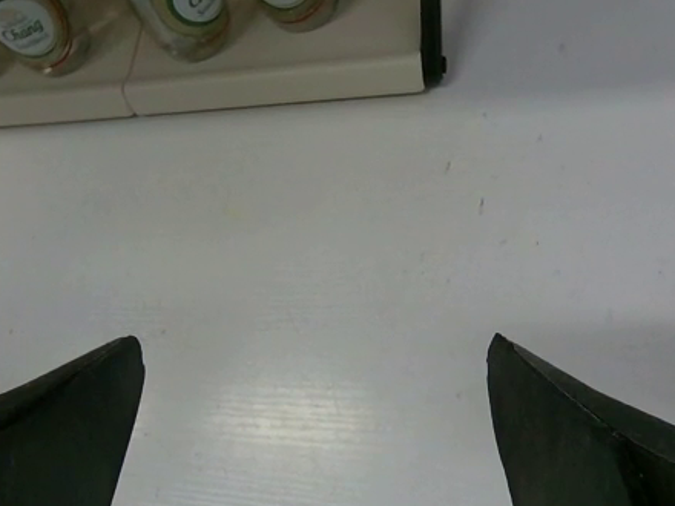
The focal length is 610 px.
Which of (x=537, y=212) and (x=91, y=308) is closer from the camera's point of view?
(x=537, y=212)

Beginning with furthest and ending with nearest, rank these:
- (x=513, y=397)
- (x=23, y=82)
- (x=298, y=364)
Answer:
(x=23, y=82) → (x=298, y=364) → (x=513, y=397)

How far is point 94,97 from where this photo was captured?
476 millimetres

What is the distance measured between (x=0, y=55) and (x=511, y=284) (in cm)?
45.2

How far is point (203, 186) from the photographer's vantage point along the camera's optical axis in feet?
1.455

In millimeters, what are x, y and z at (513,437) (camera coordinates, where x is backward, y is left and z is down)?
(-126, -37, 39)

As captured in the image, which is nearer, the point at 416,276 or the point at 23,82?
the point at 416,276

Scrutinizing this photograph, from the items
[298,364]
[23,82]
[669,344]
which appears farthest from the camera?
[23,82]

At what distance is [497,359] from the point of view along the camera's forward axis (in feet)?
0.467

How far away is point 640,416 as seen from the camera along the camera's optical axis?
94 mm

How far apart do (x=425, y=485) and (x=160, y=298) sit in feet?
0.705

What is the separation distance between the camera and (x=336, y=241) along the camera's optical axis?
0.400 metres

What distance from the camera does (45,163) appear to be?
489 mm

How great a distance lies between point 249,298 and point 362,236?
0.085 meters

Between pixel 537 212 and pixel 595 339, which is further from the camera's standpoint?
pixel 537 212

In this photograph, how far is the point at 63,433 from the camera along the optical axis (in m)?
0.106

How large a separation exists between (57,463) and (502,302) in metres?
0.295

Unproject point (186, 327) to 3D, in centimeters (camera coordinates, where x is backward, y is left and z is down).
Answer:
(-40.0, 10.1, 5.0)

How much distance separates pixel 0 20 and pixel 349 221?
290 mm

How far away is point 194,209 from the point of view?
43.7 cm

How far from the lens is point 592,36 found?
1.377 feet

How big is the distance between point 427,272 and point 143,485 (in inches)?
8.64

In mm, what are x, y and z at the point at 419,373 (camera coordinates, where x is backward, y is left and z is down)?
(-354, -48, 71)
